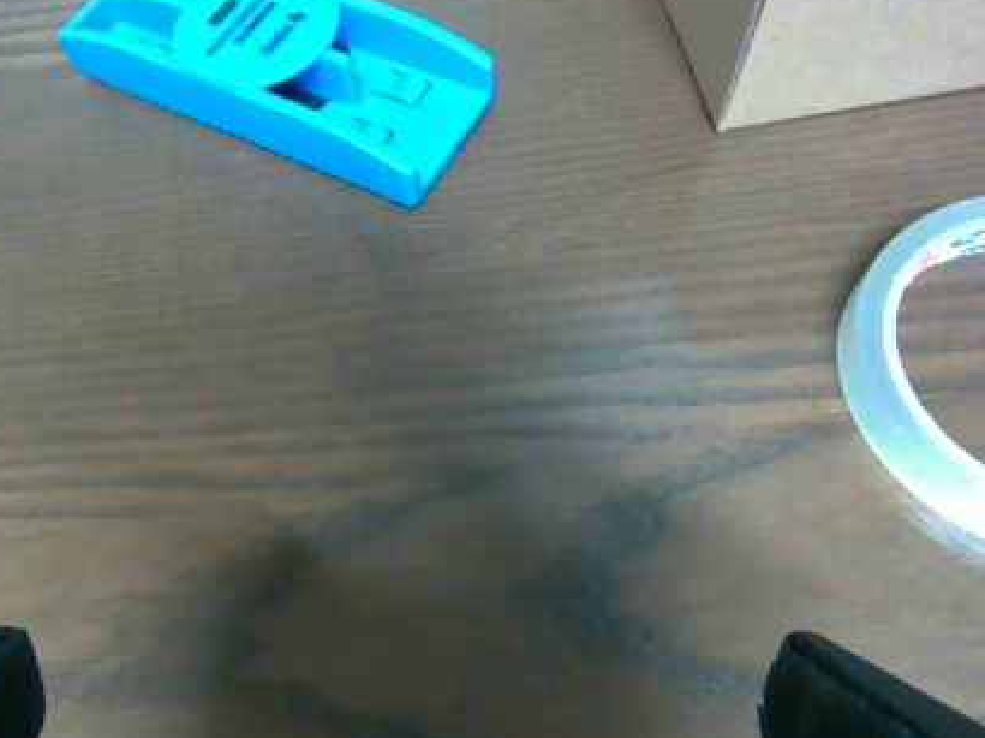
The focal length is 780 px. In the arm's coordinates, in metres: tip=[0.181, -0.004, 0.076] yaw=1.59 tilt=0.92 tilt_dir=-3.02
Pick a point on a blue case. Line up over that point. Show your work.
Blue case: pixel (263, 51)
Where the gripper would land: (438, 723)
Gap right in the image ≈ -0.048 m
Gap up in the image ≈ 0.186 m
Image right, in the arm's axes = (cos(yaw), sin(yaw)) = (cos(1.59), sin(1.59)) = (-0.019, 1.000)
Image up, in the arm's axes = (-sin(yaw), cos(yaw)) = (-1.000, -0.019)
Move = gap right · image right + gap up · image up = -0.048 · (-0.019, 1.000) + 0.186 · (-1.000, -0.019) = (-0.185, -0.052) m
Goal = tip + move = (0.181, -0.004) + (-0.185, -0.052) = (-0.004, -0.056) m
Distance to move = √((-0.185)² + (-0.052)²) = 0.192 m
Lined up before the move (within 0.02 m)? 0.192 ≥ 0.02, so no
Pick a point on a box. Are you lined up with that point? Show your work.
Box: pixel (813, 37)
Where the gripper would land: (438, 723)
Gap right in the image ≈ 0.107 m
Gap up in the image ≈ 0.173 m
Image right, in the arm's axes = (cos(yaw), sin(yaw)) = (cos(1.59), sin(1.59)) = (-0.019, 1.000)
Image up, in the arm's axes = (-sin(yaw), cos(yaw)) = (-1.000, -0.019)
Move = gap right · image right + gap up · image up = 0.107 · (-0.019, 1.000) + 0.173 · (-1.000, -0.019) = (-0.175, 0.104) m
Goal = tip + move = (0.181, -0.004) + (-0.175, 0.104) = (0.006, 0.100) m
Distance to move = √((-0.175)² + 0.104²) = 0.204 m
Lined up (within 0.02 m)? 0.204 ≥ 0.02, so no
